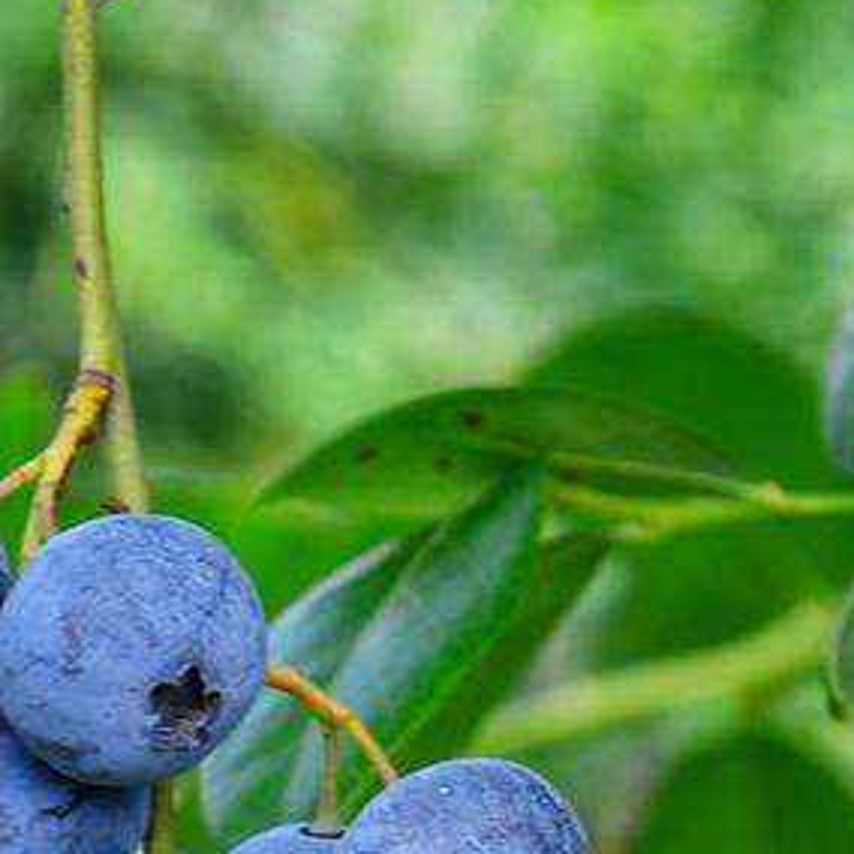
### What depth does the camera see the ripe blue blueberry near column 127, row 648 at? Use millimetres.
296 mm.

### What distance separates the green leaf near column 497, row 434 from the camera? Use millimetres.
378 mm.

### Quick one: depth of point column 46, row 762? Use millimetres.
303 mm.

